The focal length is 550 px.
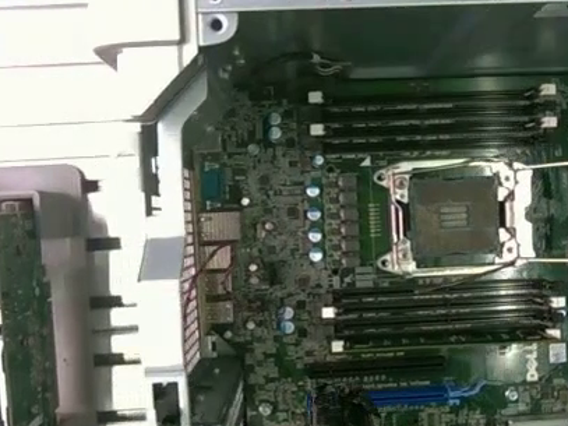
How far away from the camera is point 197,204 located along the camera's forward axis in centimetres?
33.5

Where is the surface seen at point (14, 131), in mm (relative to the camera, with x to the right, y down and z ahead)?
(-182, -54, 385)

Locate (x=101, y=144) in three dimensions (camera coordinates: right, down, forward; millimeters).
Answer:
(-124, -46, 383)

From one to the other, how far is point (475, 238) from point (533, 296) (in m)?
0.055

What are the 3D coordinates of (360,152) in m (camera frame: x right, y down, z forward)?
(0.050, -0.039, 0.356)

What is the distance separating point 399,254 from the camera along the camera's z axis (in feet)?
1.152

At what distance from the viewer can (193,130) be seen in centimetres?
25.8

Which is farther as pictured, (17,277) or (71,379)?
(71,379)

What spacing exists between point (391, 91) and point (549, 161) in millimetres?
114

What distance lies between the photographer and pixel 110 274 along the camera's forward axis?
0.382 meters

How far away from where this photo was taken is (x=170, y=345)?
0.210 metres

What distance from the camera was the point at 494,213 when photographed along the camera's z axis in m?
0.352

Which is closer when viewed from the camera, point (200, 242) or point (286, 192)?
point (200, 242)

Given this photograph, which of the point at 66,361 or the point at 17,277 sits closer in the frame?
the point at 17,277

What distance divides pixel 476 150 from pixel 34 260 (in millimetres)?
284

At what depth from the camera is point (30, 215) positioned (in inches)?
13.08

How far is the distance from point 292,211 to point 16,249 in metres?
0.163

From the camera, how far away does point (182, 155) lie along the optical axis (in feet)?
0.745

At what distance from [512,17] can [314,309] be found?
0.667 ft

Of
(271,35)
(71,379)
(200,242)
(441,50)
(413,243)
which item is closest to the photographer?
(271,35)

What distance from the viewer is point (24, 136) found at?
1.263 ft

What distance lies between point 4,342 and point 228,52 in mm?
194

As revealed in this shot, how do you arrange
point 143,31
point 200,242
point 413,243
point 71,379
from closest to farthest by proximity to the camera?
1. point 143,31
2. point 200,242
3. point 413,243
4. point 71,379
